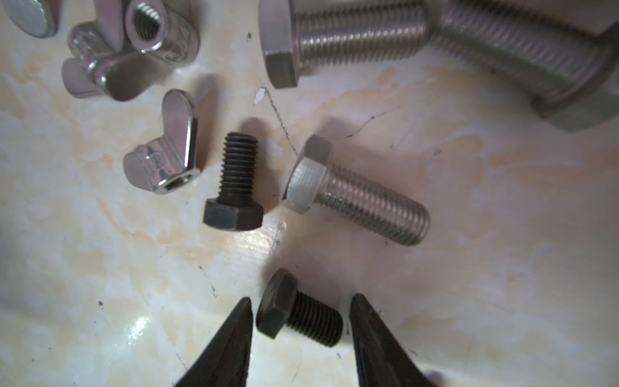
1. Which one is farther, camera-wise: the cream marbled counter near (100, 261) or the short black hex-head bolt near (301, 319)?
The cream marbled counter
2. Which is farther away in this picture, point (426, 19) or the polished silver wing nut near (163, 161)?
The polished silver wing nut near (163, 161)
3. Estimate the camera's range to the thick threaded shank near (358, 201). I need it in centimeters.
7 centimeters
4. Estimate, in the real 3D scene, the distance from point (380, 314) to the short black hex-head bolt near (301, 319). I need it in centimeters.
4 centimeters
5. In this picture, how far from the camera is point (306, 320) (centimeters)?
9 centimeters
